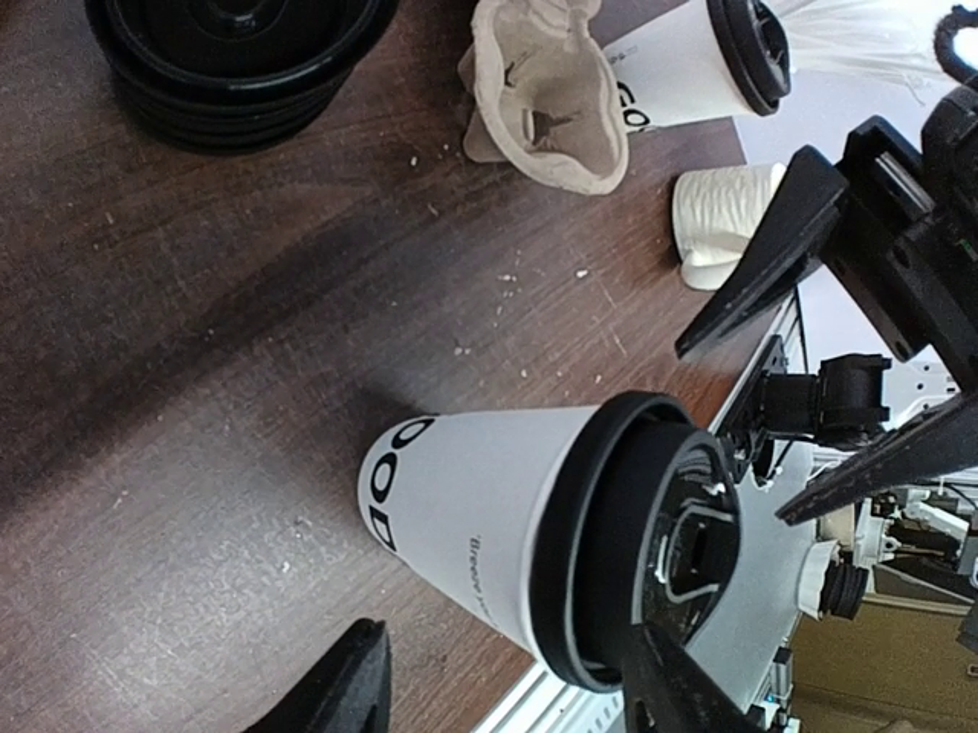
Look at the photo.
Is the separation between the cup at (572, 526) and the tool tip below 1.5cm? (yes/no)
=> no
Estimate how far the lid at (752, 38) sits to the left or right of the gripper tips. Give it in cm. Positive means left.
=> -13
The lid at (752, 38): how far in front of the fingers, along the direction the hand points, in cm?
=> 21
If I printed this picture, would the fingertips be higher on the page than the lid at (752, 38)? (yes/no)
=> no
